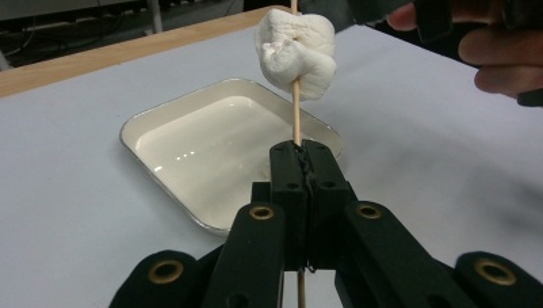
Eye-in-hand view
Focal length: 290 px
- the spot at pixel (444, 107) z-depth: 356 millimetres
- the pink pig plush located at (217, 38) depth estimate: No pink pig plush visible
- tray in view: Yes
